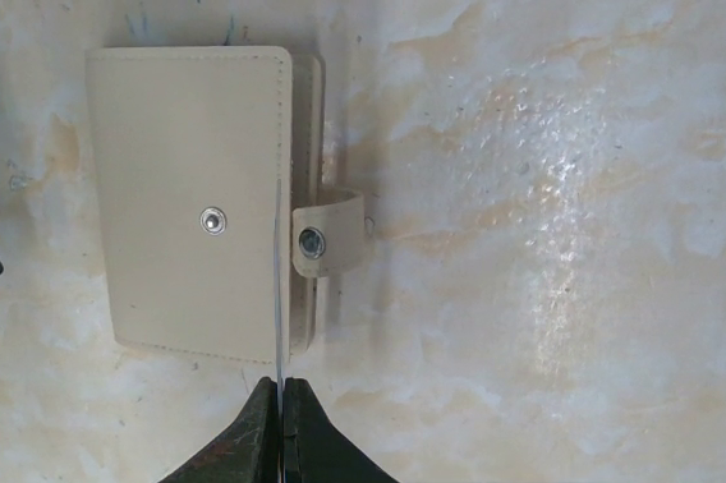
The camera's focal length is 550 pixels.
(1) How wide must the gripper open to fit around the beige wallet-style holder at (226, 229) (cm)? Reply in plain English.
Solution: 8.7 centimeters, roughly.
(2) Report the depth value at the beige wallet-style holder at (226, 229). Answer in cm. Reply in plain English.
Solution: Its depth is about 18.1 centimeters.
